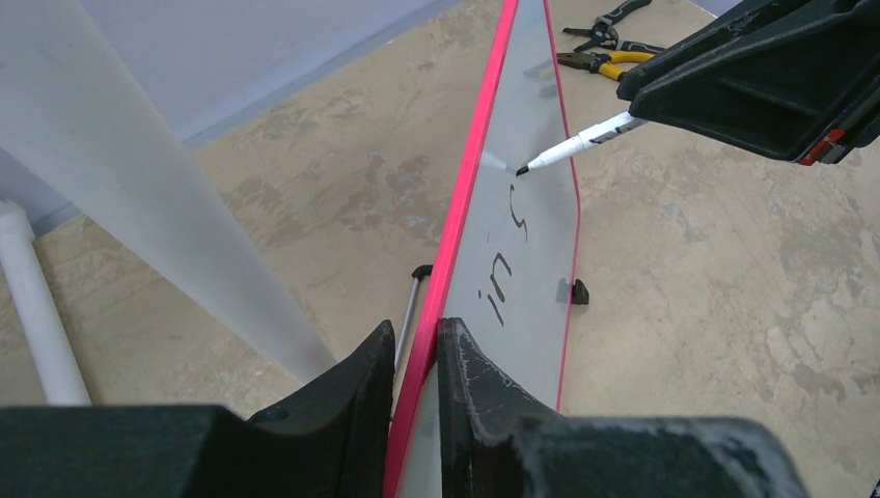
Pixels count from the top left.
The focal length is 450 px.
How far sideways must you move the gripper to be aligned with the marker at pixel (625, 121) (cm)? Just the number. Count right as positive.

+9

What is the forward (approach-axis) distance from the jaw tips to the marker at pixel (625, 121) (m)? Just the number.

0.10

